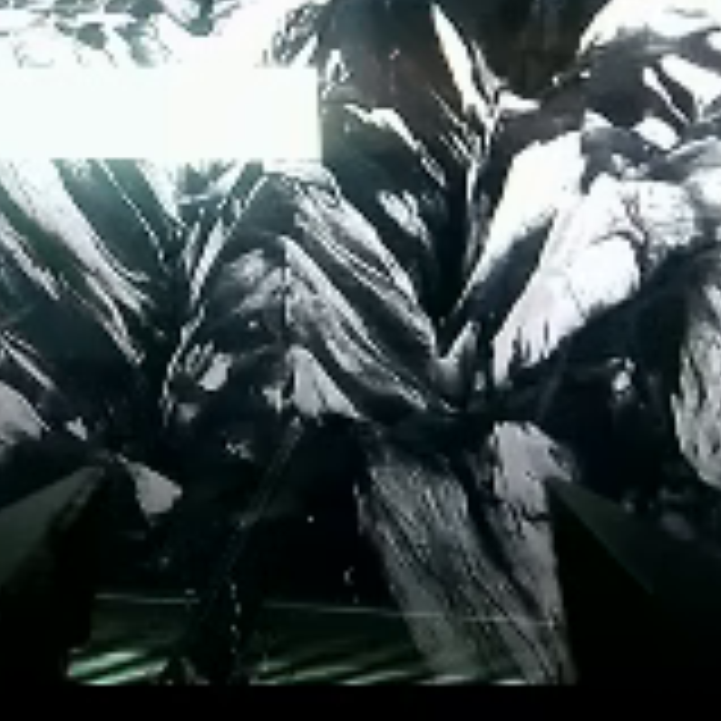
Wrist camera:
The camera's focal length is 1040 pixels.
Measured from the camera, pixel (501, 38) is 11.2 inches away.
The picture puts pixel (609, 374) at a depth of 12.6 inches.
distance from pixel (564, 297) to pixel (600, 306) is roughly 0.4 inches
